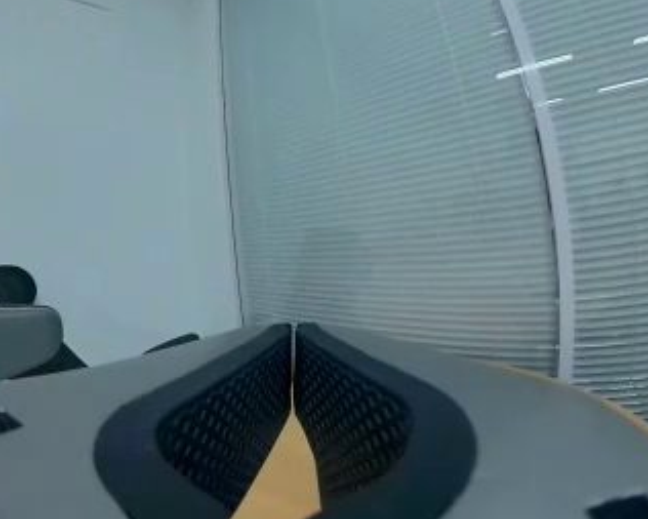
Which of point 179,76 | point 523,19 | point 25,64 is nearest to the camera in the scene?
point 523,19

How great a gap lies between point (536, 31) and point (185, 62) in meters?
1.47

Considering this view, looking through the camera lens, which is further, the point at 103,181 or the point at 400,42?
the point at 103,181

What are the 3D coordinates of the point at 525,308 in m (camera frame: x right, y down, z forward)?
(0.469, 0.136, 0.686)

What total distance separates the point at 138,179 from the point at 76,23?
722 mm

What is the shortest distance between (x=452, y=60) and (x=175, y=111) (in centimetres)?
119.1

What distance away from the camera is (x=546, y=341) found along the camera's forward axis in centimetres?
66.9

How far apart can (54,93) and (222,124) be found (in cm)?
68.1

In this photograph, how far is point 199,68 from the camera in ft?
3.86

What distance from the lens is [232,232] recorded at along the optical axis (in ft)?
3.95

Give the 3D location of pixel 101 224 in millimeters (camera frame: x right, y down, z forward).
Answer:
(-834, -88, 1011)

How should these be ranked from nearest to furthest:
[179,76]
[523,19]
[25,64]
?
[523,19]
[25,64]
[179,76]

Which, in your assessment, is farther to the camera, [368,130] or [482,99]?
[368,130]

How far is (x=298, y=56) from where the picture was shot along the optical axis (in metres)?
0.90

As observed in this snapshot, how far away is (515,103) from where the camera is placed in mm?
595

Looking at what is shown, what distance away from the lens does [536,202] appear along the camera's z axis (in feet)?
2.06

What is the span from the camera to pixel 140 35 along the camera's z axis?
1.01m

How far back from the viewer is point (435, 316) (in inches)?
32.19

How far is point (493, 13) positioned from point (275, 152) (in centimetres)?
80.6

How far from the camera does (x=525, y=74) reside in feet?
1.81

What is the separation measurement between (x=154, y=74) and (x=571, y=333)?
1.72 metres

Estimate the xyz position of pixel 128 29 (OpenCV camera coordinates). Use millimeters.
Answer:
(-887, -968, 959)
